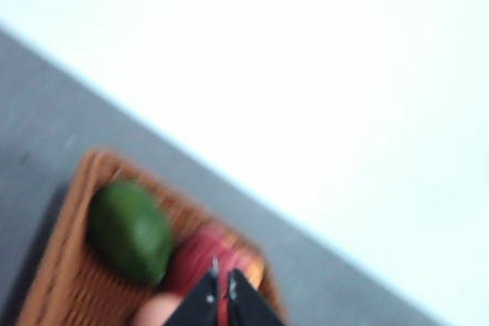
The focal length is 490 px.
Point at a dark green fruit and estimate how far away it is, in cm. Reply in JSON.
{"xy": [130, 231], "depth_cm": 36.0}
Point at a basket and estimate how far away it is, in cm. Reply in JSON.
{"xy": [78, 308], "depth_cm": 32.4}
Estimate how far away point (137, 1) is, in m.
0.664
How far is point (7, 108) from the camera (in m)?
0.493
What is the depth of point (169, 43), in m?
0.693
